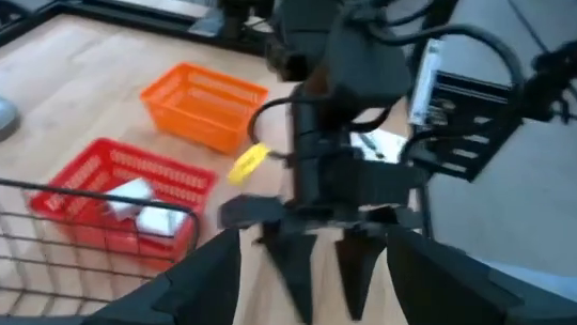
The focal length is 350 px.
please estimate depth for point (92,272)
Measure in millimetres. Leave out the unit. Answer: 338
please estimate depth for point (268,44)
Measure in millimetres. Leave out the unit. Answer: 343
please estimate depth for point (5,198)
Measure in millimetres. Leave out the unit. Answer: 382
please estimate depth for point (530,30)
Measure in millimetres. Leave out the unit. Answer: 3204
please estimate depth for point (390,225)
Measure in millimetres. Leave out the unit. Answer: 313
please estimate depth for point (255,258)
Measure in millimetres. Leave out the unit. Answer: 378
